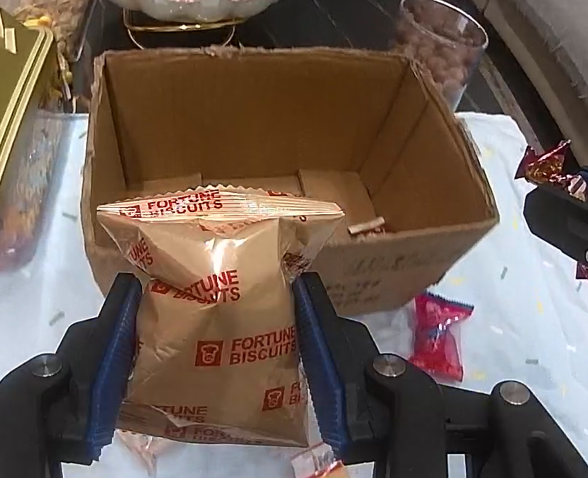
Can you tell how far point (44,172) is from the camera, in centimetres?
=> 33.5
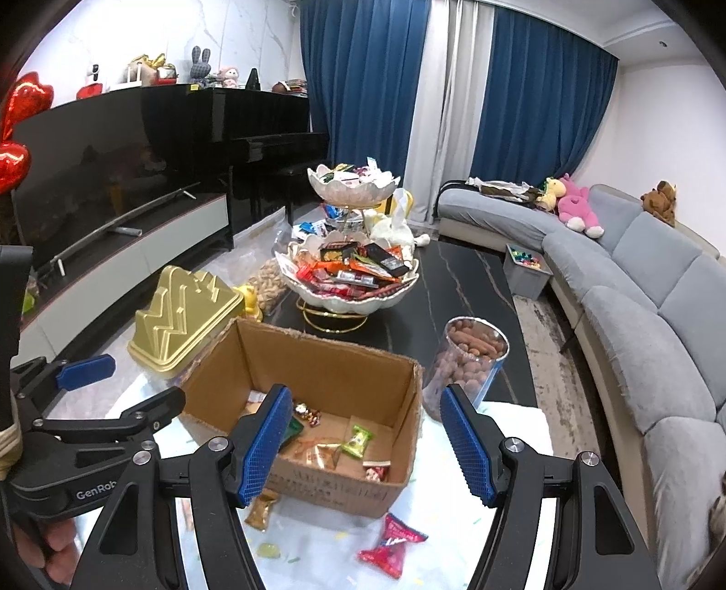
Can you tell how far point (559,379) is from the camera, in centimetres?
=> 99.6
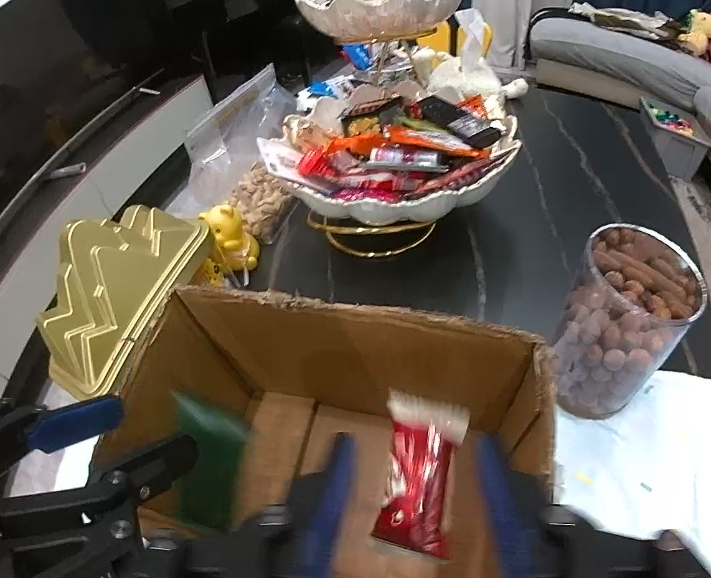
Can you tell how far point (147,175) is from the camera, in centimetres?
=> 126.5
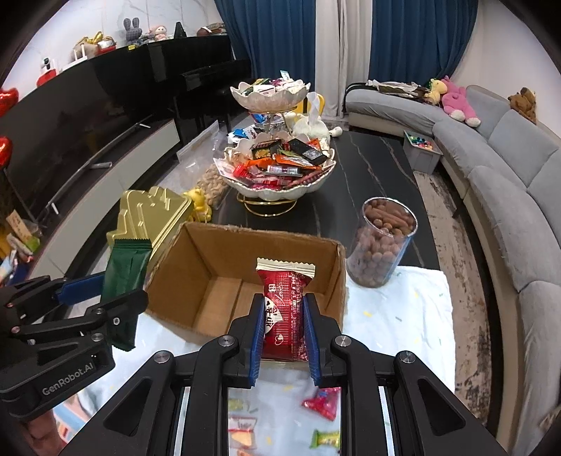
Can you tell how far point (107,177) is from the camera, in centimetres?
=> 91.0
